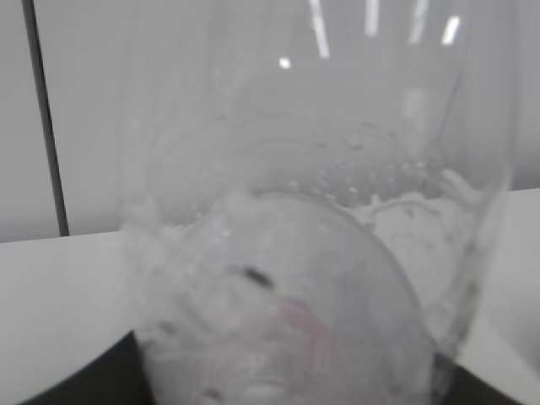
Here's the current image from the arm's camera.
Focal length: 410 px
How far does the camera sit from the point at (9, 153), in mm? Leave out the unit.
295
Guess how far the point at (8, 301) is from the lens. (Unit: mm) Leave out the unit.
240
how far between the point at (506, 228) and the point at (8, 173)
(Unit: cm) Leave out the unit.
45.7
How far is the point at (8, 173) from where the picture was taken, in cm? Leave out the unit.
30.0
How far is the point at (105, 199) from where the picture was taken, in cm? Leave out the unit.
33.4
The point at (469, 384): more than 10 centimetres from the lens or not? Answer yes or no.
No.
